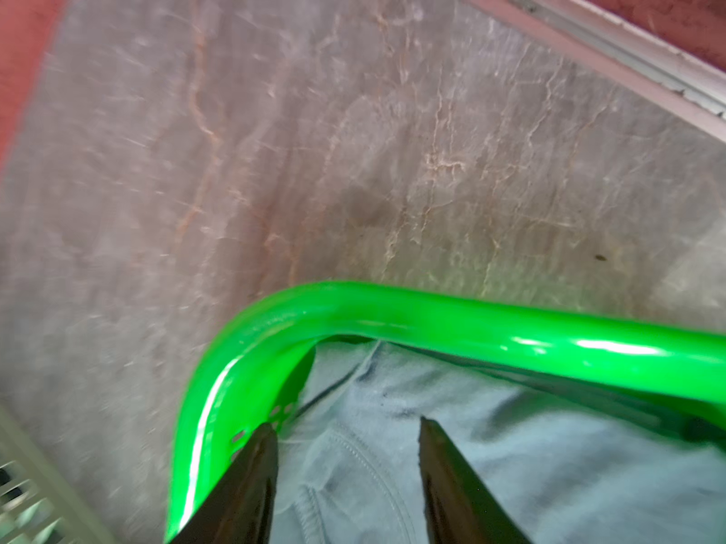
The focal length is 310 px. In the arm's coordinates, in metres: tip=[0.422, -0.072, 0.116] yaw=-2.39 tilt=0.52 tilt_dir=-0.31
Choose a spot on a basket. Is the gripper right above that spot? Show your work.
Basket: at (685, 356)
Where the gripper would land: (388, 349)
Offset right in the image: about 0.102 m
Offset up in the image: about 0.025 m, ignoring height (the point only appears below the landing spot because of the viewpoint)
Image right, in the arm's axes = (cos(yaw), sin(yaw)) = (cos(-2.39), sin(-2.39)) = (-0.731, -0.683)
Image up, in the arm's axes = (-sin(yaw), cos(yaw)) = (0.683, -0.731)
Move = offset right * image right + offset up * image up = 0.102 * (-0.731, -0.683) + 0.025 * (0.683, -0.731) = (-0.057, -0.088) m
Goal = tip + move = (0.422, -0.072) + (-0.057, -0.088) = (0.365, -0.160) m
Distance to move = sqrt((-0.057)^2 + (-0.088)^2) = 0.105 m
Lined up (within 0.02 m)? 0.105 >= 0.02, so no
